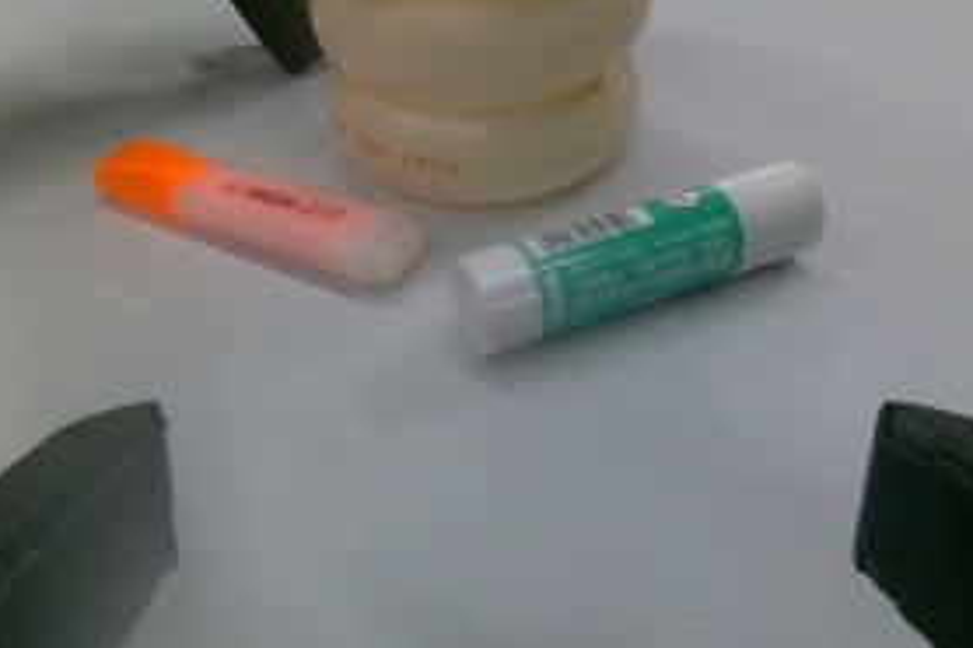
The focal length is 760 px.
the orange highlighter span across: 2.2 cm
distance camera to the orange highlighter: 22.3 cm
